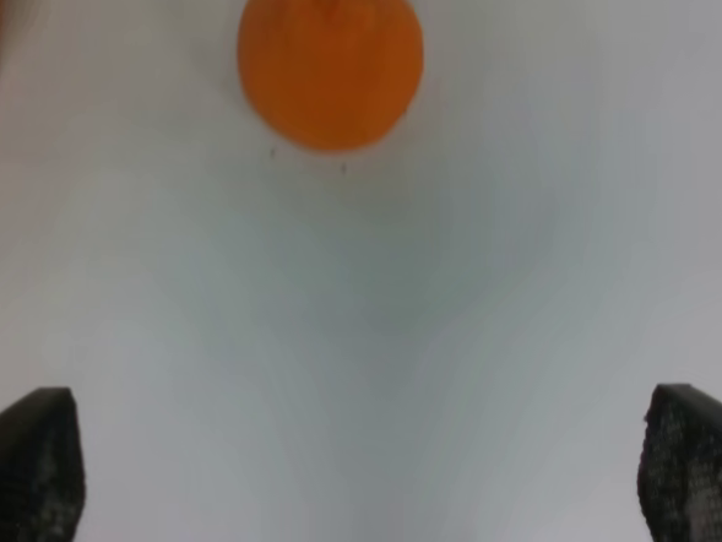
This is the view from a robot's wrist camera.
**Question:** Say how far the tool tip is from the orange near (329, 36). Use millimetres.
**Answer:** 218 mm

